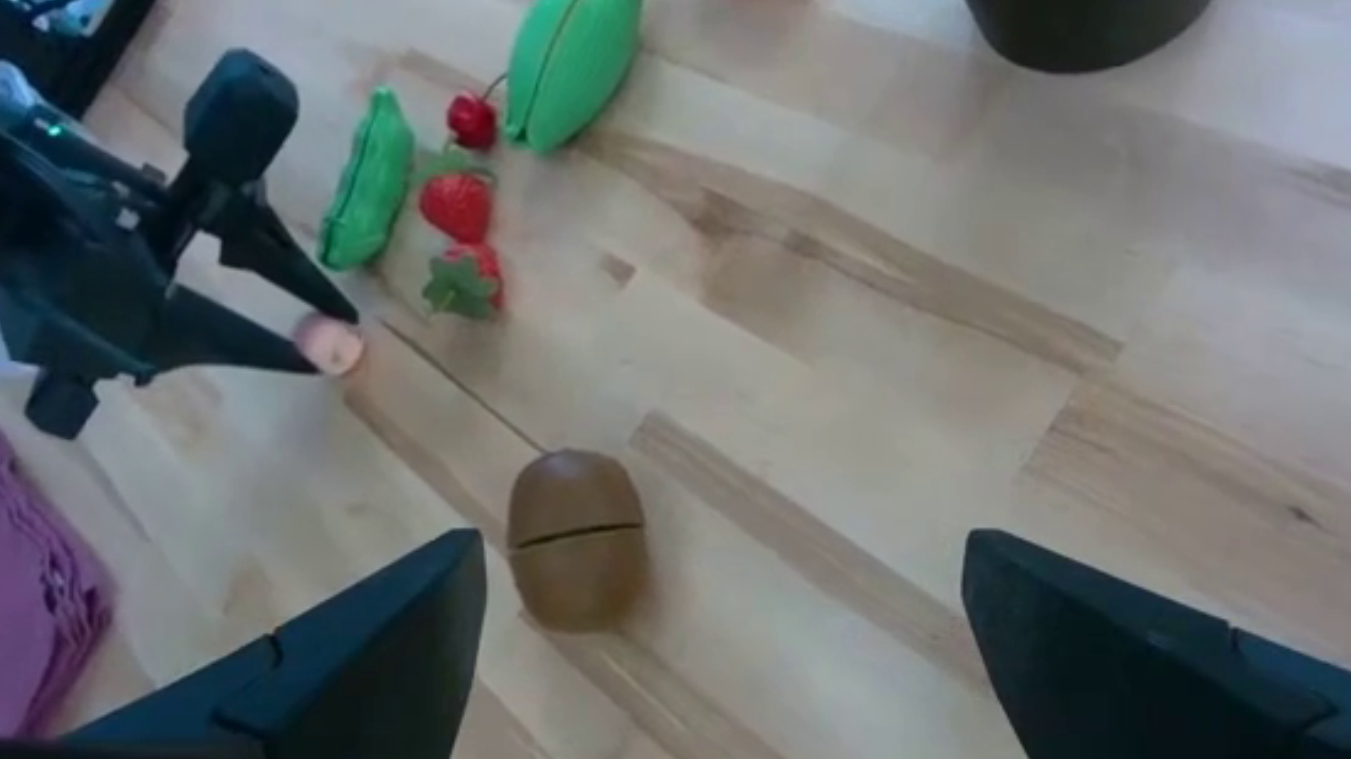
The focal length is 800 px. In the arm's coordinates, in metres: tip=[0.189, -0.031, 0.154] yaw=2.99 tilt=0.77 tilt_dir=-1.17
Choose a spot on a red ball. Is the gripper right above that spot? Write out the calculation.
Red ball: pixel (470, 114)
Where the gripper would land: (944, 613)
Offset right in the image ≈ -0.195 m
Offset up in the image ≈ 0.236 m
Image right, in the arm's axes = (cos(yaw), sin(yaw)) = (cos(2.99), sin(2.99)) = (-0.989, 0.151)
Image up, in the arm's axes = (-sin(yaw), cos(yaw)) = (-0.151, -0.989)
Move = offset right × image right + offset up × image up = -0.195 × (-0.989, 0.151) + 0.236 × (-0.151, -0.989) = (0.157, -0.263) m
Target = tip + move = (0.189, -0.031) + (0.157, -0.263) = (0.346, -0.294) m
Distance to move = √(0.157² + (-0.263)²) = 0.306 m
Lined up (within 0.02 m)? 0.306 ≥ 0.02, so no
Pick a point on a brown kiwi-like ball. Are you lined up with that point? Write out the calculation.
Brown kiwi-like ball: pixel (573, 519)
Where the gripper would land: (944, 613)
Offset right in the image ≈ -0.112 m
Offset up in the image ≈ 0.031 m
Image right, in the arm's axes = (cos(yaw), sin(yaw)) = (cos(2.99), sin(2.99)) = (-0.989, 0.151)
Image up, in the arm's axes = (-sin(yaw), cos(yaw)) = (-0.151, -0.989)
Move = offset right × image right + offset up × image up = -0.112 × (-0.989, 0.151) + 0.031 × (-0.151, -0.989) = (0.106, -0.048) m
Target = tip + move = (0.189, -0.031) + (0.106, -0.048) = (0.295, -0.079) m
Distance to move = √(0.106² + (-0.048)²) = 0.116 m
Lined up (within 0.02 m)? 0.116 ≥ 0.02, so no
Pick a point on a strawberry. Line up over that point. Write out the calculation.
Strawberry: pixel (465, 291)
Where the gripper would land: (944, 613)
Offset right in the image ≈ -0.183 m
Offset up in the image ≈ 0.138 m
Image right, in the arm's axes = (cos(yaw), sin(yaw)) = (cos(2.99), sin(2.99)) = (-0.989, 0.151)
Image up, in the arm's axes = (-sin(yaw), cos(yaw)) = (-0.151, -0.989)
Move = offset right × image right + offset up × image up = -0.183 × (-0.989, 0.151) + 0.138 × (-0.151, -0.989) = (0.160, -0.164) m
Target = tip + move = (0.189, -0.031) + (0.160, -0.164) = (0.349, -0.195) m
Distance to move = √(0.160² + (-0.164)²) = 0.229 m
Lined up to begin with (within 0.02 m)? 0.229 ≥ 0.02, so no
